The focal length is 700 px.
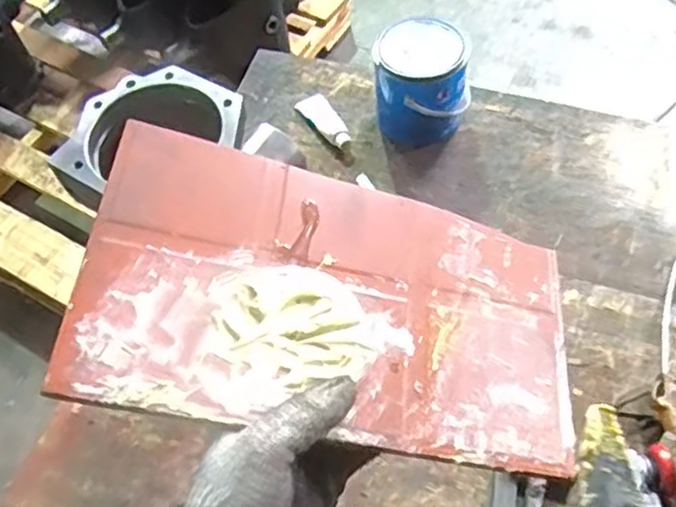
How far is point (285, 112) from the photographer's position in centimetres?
128.5

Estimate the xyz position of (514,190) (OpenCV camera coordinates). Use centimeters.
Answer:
(29.6, -10.5, 116.6)

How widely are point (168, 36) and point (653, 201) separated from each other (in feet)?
3.786

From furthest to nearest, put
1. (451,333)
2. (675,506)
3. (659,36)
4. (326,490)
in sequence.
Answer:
(659,36) → (675,506) → (451,333) → (326,490)

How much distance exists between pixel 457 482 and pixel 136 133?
694 millimetres

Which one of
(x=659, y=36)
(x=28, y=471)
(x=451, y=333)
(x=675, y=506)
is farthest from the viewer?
(x=659, y=36)

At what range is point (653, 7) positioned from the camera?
6.976ft

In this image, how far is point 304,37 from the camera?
1982 mm

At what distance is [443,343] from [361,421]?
73 mm

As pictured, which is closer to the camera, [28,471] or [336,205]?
[336,205]

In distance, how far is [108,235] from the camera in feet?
1.318

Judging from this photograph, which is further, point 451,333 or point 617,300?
point 617,300

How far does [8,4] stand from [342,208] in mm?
1669

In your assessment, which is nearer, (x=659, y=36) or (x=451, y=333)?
(x=451, y=333)

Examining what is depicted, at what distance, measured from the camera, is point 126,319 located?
0.381m

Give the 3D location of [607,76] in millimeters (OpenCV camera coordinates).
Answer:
(763, -501, 1972)

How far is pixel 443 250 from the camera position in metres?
0.456

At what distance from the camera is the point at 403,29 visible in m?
1.120

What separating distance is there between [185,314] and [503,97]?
3.290ft

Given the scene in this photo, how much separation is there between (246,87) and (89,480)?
0.758 meters

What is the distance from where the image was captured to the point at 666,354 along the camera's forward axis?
98.6cm

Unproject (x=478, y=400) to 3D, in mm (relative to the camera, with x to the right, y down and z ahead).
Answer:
(83, 87, 411)

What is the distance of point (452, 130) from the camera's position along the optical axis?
48.84 inches
